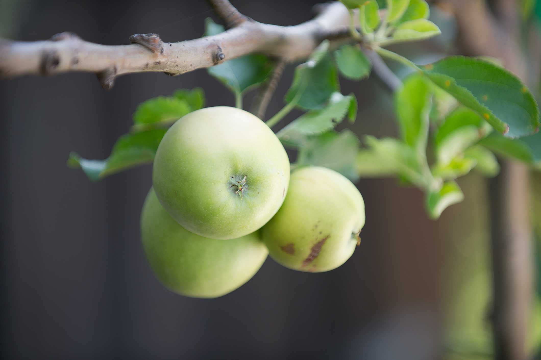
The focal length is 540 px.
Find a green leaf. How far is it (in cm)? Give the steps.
Pixel: (122, 154)
Edges: (72, 167), (166, 129)
Apparent size = sqrt((166 - 72)^2 + (167 - 129)^2) = 101 px
Actual size: about 5.9 cm
Depth = focal length * actual size / apparent size = 540 * 5.9 / 101 = 31.5 cm
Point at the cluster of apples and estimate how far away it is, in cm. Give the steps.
Pixel: (241, 207)
Edges: (147, 195), (363, 221)
Apparent size = sqrt((363 - 147)^2 + (221 - 195)^2) = 218 px
Actual size: about 10.6 cm
Depth = focal length * actual size / apparent size = 540 * 10.6 / 218 = 26.3 cm
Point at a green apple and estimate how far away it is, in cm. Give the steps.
Pixel: (221, 172)
Edges: (156, 153), (286, 192)
Apparent size = sqrt((286 - 156)^2 + (192 - 153)^2) = 136 px
Actual size: about 6.0 cm
Depth = focal length * actual size / apparent size = 540 * 6.0 / 136 = 23.8 cm
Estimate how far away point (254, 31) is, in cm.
26.5
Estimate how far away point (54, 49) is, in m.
0.18
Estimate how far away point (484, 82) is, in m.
0.29
